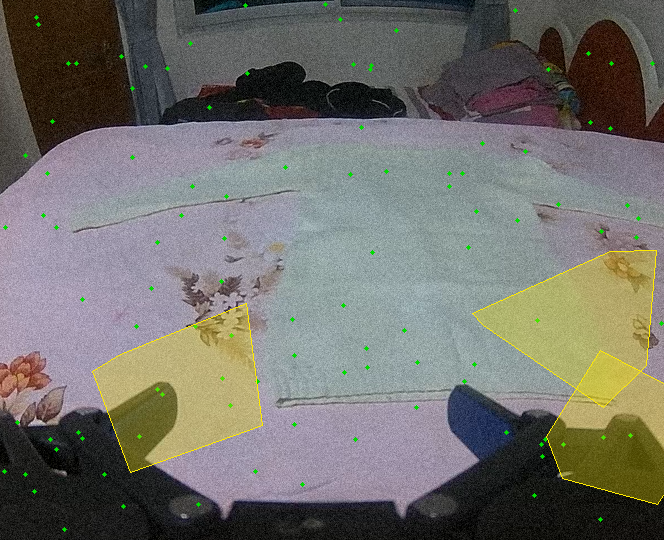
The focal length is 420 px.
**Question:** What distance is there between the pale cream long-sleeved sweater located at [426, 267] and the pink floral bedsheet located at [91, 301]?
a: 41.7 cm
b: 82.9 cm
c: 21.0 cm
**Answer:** a

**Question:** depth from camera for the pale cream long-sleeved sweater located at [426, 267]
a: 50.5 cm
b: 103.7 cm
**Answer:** a

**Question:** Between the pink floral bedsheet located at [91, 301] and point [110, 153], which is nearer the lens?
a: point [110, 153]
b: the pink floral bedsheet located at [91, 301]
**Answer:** b

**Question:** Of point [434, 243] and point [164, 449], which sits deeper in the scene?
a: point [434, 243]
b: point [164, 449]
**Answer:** a

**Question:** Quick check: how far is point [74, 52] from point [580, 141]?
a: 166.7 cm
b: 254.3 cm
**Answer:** b

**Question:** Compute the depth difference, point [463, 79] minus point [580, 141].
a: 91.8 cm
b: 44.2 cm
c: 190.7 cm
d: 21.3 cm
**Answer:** a

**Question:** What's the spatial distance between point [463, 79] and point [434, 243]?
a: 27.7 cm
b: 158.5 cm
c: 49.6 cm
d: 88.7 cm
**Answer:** b

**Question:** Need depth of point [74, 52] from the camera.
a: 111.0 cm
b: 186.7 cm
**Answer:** b

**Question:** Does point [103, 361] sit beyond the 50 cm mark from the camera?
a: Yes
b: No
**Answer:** b

